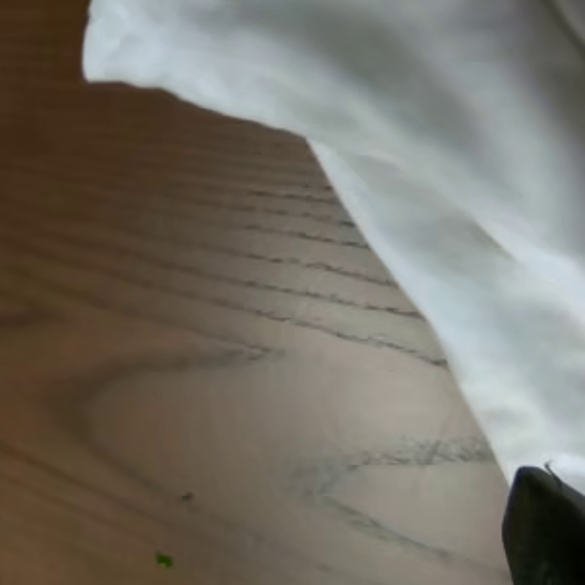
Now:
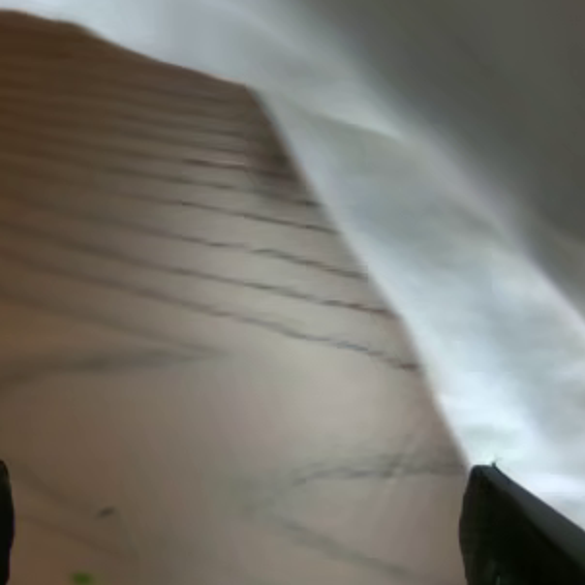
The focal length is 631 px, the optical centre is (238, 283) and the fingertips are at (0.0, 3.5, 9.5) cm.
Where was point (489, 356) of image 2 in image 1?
[501, 349]
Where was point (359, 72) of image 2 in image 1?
[374, 118]
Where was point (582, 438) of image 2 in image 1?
out of view
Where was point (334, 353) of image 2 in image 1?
[375, 351]
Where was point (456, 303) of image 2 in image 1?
[470, 302]
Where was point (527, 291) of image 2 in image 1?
[530, 292]
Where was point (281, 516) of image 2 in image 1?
[337, 500]
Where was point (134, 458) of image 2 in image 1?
[210, 447]
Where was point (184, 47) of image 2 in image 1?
[244, 105]
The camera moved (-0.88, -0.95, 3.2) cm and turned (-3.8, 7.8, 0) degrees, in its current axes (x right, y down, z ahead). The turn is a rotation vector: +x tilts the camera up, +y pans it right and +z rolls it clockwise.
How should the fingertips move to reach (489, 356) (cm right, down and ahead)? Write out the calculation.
Same point in image 1: (501, 349)
Lens distortion: small
Without the rotation = (501, 349) rotated by (3.8, -7.8, 0) degrees = (404, 305)
Parallax in x = 404 − 489 = -85 px
Pixels from centre = 404 − 238 = 166 px
Depth = (focal length × move right − pixels from centre × move ahead) ÷ parallax = (631 × (-0.88) − 166 × 3.2) ÷ (-85) = (-555.28 − 531.2) ÷ (-85) = -1086.48 ÷ (-85) = 12.8 cm
Right of the camera = (x − centre x) × depth ÷ focal length = (489 − 238) × 12.8 ÷ 631 = 5.1 cm
Down from the camera = (y − centre y) × depth ÷ focal length = (356 − 283) × 12.8 ÷ 631 = 1.5 cm
From the fingertips = (right, down, depth) − fingertips = (5.1, 1.5, 12.8) − (0.0, 3.5, 9.5) = (5.1, -2.0, 3.3) cm
Is that point where the fingertips would close? no
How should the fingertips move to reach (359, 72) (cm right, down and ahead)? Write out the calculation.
Same point in image 1: (374, 118)
Lens distortion: small
Without the rotation = (374, 118) rotated by (3.8, -7.8, 0) degrees = (288, 76)
Parallax in x = 288 − 359 = -71 px
Pixels from centre = 288 − 238 = 50 px
Depth = (focal length × move right − pixels from centre × move ahead) ÷ parallax = (631 × (-0.88) − 50 × 3.2) ÷ (-71) = (-555.28 − 160) ÷ (-71) = -715.28 ÷ (-71) = 10.1 cm
Right of the camera = (x − centre x) × depth ÷ focal length = (359 − 238) × 10.1 ÷ 631 = 1.9 cm
Down from the camera = (y − centre y) × depth ÷ focal length = (72 − 283) × 10.1 ÷ 631 = -3.4 cm
From the fingertips = (right, down, depth) − fingertips = (1.9, -3.4, 10.1) − (0.0, 3.5, 9.5) = (1.9, -6.9, 0.6) cm
Is that point where the fingertips would close? no
